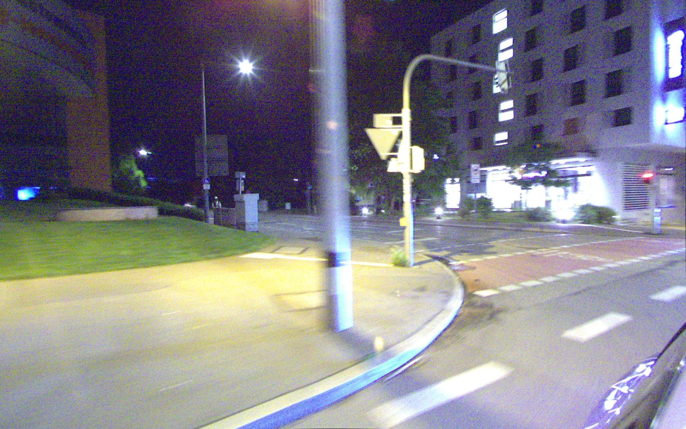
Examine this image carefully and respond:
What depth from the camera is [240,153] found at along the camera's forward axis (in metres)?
62.6

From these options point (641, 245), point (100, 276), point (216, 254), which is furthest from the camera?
point (641, 245)

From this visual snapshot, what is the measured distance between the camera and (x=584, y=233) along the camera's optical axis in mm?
16738

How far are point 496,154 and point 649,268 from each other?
95.1 feet

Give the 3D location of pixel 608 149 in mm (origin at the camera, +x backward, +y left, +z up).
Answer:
(-26983, -20571, 4449)

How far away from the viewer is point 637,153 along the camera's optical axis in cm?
2760

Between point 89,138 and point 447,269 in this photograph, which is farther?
point 89,138

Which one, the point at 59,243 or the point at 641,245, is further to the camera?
the point at 641,245

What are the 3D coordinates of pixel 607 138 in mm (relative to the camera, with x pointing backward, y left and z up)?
(-27056, -20507, 5303)

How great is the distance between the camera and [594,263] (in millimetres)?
9013

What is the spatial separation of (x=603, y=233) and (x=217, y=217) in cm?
2006

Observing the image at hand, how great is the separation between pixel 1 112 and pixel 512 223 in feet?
169

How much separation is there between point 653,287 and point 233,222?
17042mm

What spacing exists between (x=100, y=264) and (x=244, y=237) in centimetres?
522

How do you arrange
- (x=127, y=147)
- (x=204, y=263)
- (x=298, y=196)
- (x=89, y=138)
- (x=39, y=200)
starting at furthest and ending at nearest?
1. (x=298, y=196)
2. (x=127, y=147)
3. (x=89, y=138)
4. (x=39, y=200)
5. (x=204, y=263)

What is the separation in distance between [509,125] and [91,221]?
1356 inches

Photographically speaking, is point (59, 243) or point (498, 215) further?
point (498, 215)

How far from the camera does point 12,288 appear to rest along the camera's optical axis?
5.52m

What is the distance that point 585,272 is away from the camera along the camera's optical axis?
7.90m

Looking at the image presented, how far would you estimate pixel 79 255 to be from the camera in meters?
7.61

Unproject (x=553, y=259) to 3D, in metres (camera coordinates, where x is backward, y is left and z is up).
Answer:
(-9.66, -5.86, -1.28)

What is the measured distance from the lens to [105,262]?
7.38 m

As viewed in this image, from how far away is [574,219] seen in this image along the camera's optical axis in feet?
69.7
